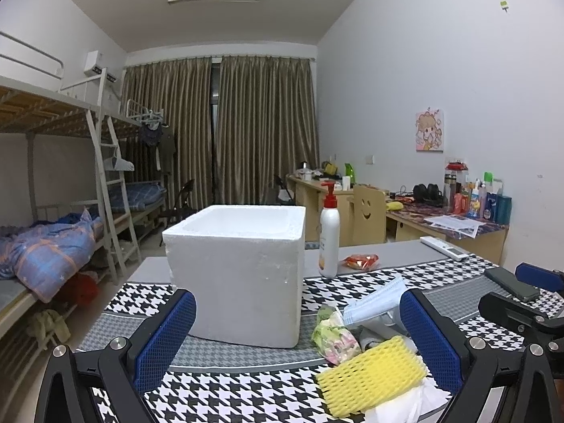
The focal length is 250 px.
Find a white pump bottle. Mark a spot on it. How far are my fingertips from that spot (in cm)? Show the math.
Where the fingertips would meet: pixel (296, 282), depth ≈ 13.1 cm
White pump bottle: pixel (329, 236), depth ≈ 49.5 cm
Ahead = object depth - fingertip depth = 49.5 - 13.1 = 36.4 cm
Right of the fingertips ≈ 6.6 cm
Down from the fingertips ≈ 0.2 cm
Straight-line distance = √(ahead² + right² + down²) = √(36.4² + 6.6² + 0.2²) = 37.0 cm
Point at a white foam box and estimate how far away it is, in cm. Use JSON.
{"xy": [237, 272], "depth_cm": 27.9}
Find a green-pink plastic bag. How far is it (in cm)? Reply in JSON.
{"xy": [335, 336], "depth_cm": 28.7}
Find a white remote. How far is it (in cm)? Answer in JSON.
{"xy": [446, 248], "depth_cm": 62.5}
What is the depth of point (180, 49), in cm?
308.5
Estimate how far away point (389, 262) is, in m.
0.588
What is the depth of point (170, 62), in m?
3.086
